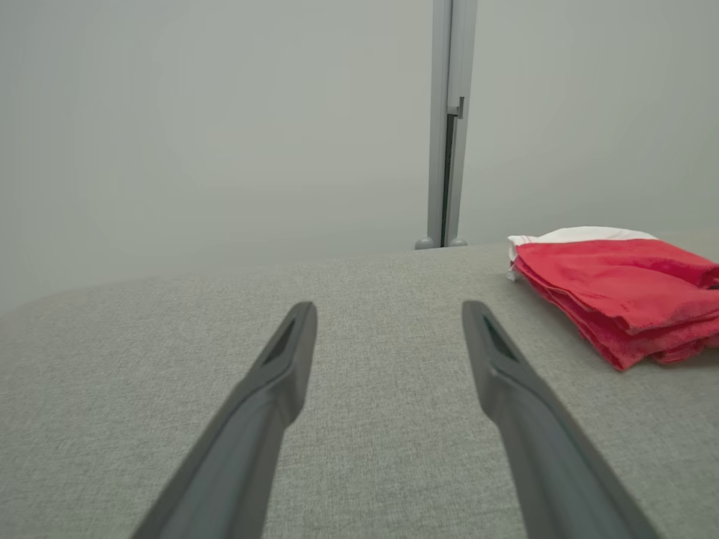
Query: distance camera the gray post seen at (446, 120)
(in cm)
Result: 66.7
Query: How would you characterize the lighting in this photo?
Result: The lighting is soft and diffuse, without harsh shadows.
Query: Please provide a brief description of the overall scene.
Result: Two gray gripper fingers extend over a gray, textured surface from the bottom of the view. A folded red and white cloth lies on the right side, and a pale wall or panel with a vertical gray metal post stands in the background.
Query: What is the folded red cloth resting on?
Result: The folded red cloth is resting on a gray, fabric-like surface.
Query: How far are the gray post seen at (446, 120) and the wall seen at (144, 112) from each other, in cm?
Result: 51.0
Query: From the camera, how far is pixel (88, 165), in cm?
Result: 67.4
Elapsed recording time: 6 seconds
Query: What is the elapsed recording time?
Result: 6 seconds
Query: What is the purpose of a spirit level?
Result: A spirit level is used to check whether a surface is perfectly horizontal or vertical.
